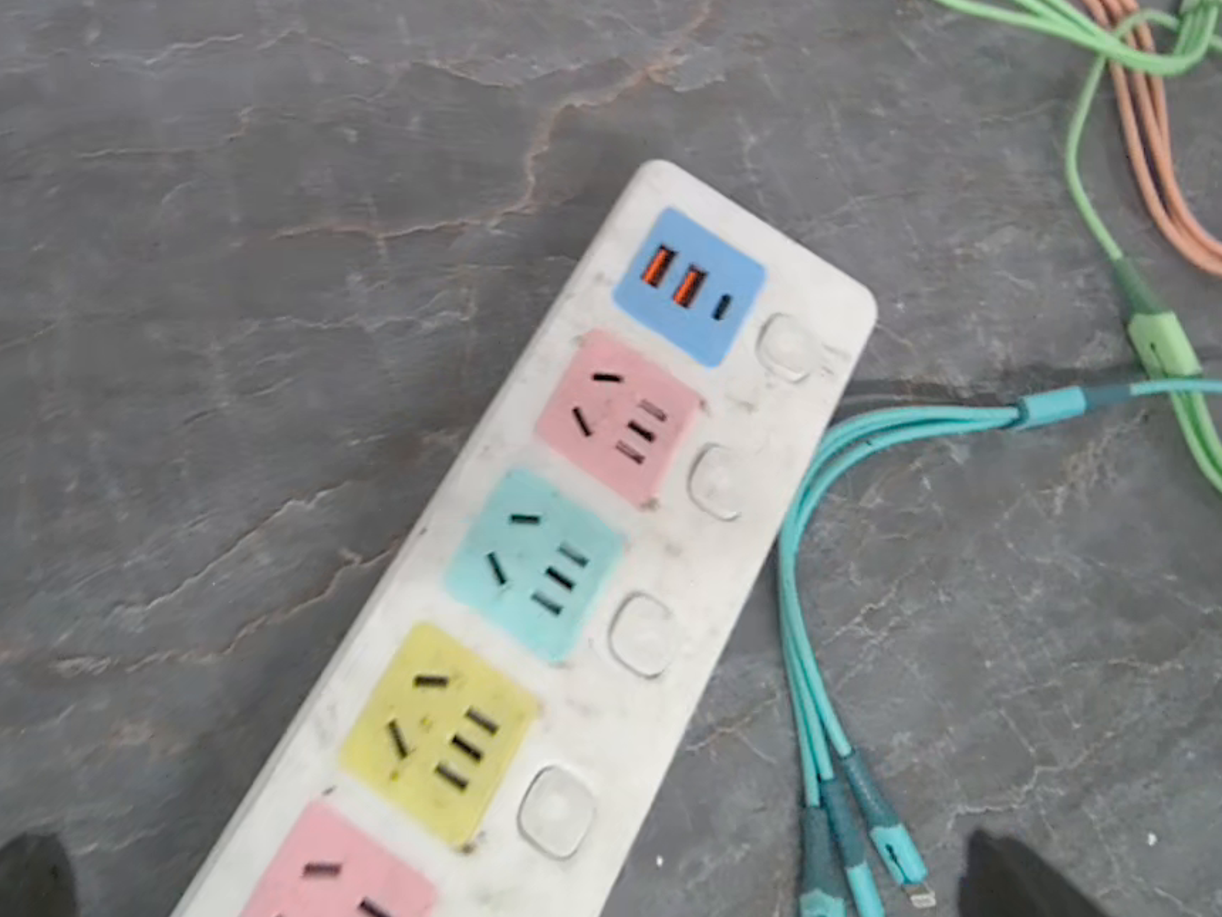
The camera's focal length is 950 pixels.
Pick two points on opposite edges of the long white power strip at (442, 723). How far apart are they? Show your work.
Actual size ≈ 7.9 cm
Edges: (334, 656), (632, 841)
Size in pixels = √((632 − 334)² + (841 − 656)²) = 351 px
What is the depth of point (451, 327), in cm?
28.4
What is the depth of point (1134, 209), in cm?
33.3
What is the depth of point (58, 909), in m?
0.09
